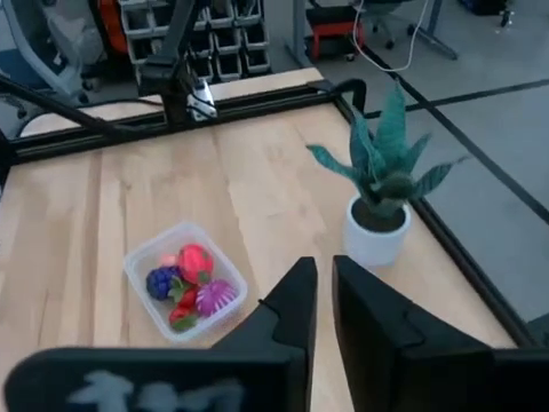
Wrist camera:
Which is nearer in depth, pixel column 215, row 22 or pixel column 350, row 88?
Going with pixel column 350, row 88.
Estimate depth: pixel column 444, row 68. (in meters)
Approximately 2.74 m.
camera to pixel column 355, row 210 distance pls
(in meters)
Its depth is about 0.55 m.
Next, the distance between pixel column 444, row 68 and pixel column 350, row 88. (in meters)
The distance is about 2.29 m.
What's the z-distance of pixel column 530, row 302 from the camera, in meters?
About 1.41 m from the camera.
Give the depth of pixel column 238, row 63 relative to the camera. (in meters)
It's about 2.30 m away.
Next, the distance between pixel column 15, row 274 and pixel column 530, row 302. (in meters)
It comes to 1.66 m.
What depth does the camera see pixel column 15, row 274 at, in meters?
The depth is 0.59 m.
